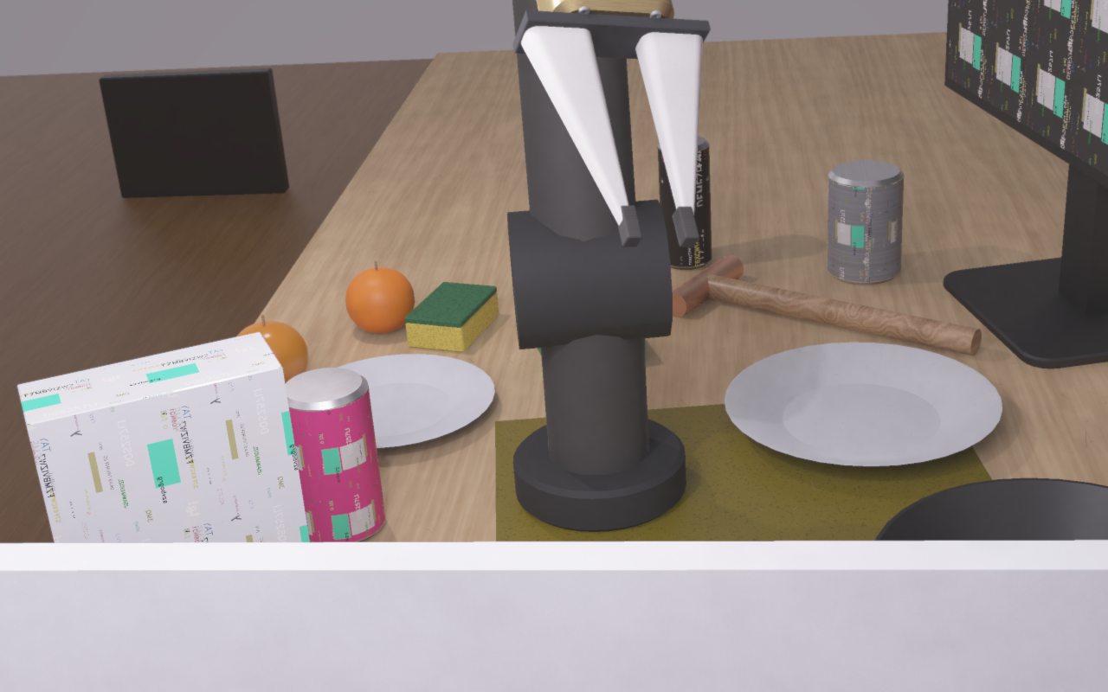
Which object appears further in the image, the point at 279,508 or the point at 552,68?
the point at 279,508

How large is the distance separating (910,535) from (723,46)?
1.542m

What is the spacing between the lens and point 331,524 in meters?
1.120

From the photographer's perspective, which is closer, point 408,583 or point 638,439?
point 408,583

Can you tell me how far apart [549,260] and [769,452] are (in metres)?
0.281

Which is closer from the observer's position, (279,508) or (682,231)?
(682,231)

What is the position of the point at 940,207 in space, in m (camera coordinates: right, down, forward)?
(0.438, -0.157, 1.709)

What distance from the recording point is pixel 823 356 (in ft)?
4.386

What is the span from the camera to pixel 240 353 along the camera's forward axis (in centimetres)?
92.9

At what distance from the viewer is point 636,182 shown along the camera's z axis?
1.859 meters

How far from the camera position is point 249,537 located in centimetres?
94.1

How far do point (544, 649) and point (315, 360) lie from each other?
2.890 ft

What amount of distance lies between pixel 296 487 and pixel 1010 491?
1.642 ft

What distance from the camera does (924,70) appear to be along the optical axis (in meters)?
2.238

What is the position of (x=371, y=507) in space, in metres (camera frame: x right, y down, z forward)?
(-0.137, 0.121, 1.131)

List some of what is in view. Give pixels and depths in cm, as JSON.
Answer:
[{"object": "plate", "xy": [863, 404], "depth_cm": 127.7}, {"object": "sponge", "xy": [452, 317], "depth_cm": 143.4}]

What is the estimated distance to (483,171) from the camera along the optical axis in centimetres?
193.6

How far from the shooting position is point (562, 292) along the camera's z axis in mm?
1059
